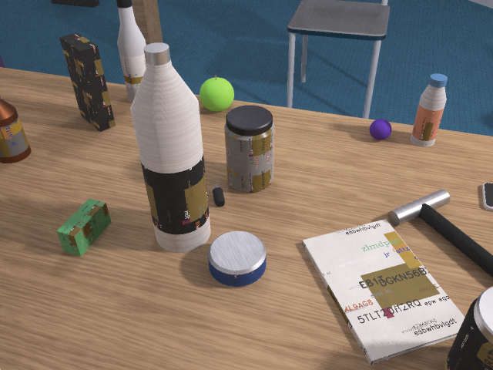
[INFO] estimated 3D distance, the spot at pixel <365, 358> to the bottle located at <430, 112>: 50.2 cm
[INFO] camera range to the box located at <84, 227>: 71.2 cm
[INFO] distance from camera to the spot at pixel <384, 307>: 62.8 cm
[INFO] range the box located at <84, 227> to the jar located at <249, 148>: 28.5 cm
[INFO] depth at the spot at pixel <306, 250>: 71.8 cm
[INFO] the jar located at <249, 148> depth estimate: 76.5 cm
[INFO] closer one (the spot at pixel <365, 358>, the bottle located at <430, 112>): the spot at pixel <365, 358>
